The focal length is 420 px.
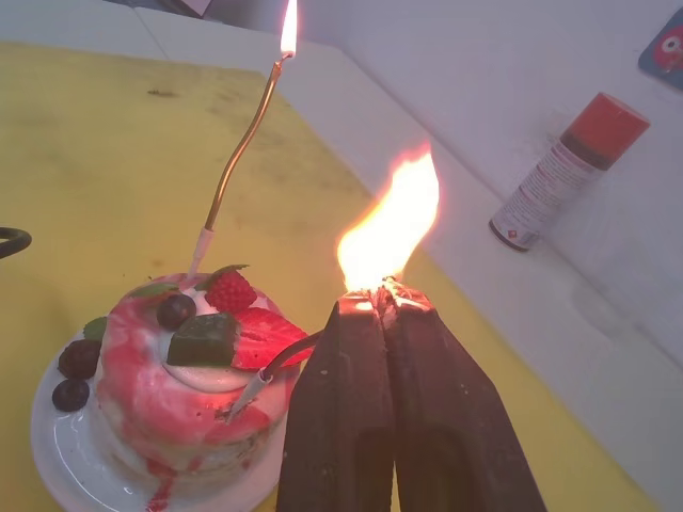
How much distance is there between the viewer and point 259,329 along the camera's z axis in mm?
166

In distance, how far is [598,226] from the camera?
1.748ft

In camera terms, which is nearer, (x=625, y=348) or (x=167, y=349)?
(x=167, y=349)

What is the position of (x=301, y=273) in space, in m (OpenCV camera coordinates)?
(-0.029, 0.014, 0.317)

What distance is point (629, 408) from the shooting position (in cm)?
39.6

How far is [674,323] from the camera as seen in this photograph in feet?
1.600

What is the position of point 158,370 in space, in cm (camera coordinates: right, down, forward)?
(-6.6, 4.2, 15.0)

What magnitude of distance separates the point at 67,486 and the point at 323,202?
289mm

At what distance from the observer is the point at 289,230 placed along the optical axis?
346 millimetres

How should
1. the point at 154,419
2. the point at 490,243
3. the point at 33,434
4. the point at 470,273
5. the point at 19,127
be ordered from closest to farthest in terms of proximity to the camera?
the point at 154,419
the point at 33,434
the point at 19,127
the point at 470,273
the point at 490,243

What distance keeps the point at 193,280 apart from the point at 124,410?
5.7 centimetres

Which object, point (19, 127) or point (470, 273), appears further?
point (470, 273)

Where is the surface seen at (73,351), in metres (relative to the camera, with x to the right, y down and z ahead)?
(-0.124, 0.045, 0.191)

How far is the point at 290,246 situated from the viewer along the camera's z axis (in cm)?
33.3

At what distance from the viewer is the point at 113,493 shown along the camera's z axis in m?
0.164

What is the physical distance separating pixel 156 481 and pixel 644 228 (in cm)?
56.7

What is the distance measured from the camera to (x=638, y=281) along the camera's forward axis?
0.452 m

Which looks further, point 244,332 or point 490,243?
point 490,243

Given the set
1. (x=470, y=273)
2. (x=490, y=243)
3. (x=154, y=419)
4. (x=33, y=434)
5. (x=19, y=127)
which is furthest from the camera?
(x=490, y=243)

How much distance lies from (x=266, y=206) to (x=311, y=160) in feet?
0.354

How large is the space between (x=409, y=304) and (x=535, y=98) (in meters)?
0.598

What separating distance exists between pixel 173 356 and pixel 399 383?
0.363 feet

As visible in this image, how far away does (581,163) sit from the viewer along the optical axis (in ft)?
1.462
